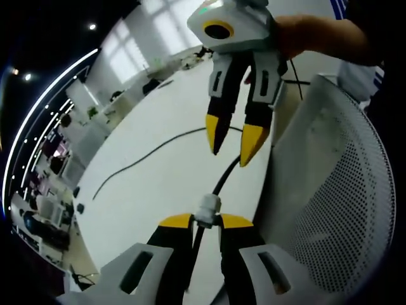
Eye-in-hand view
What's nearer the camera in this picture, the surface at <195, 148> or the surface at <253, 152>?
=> Pretty sure it's the surface at <253, 152>.
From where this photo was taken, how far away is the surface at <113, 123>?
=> It's 362.4 centimeters away.
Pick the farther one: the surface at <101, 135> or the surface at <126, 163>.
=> I'd go with the surface at <101, 135>.
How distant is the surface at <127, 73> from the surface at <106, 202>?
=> That's roughly 383.0 centimeters.
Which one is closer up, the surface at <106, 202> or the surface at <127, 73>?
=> The closer one is the surface at <106, 202>.
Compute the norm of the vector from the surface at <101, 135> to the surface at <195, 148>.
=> About 123.7 centimeters apart.
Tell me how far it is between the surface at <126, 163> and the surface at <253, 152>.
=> They're about 58.9 centimeters apart.
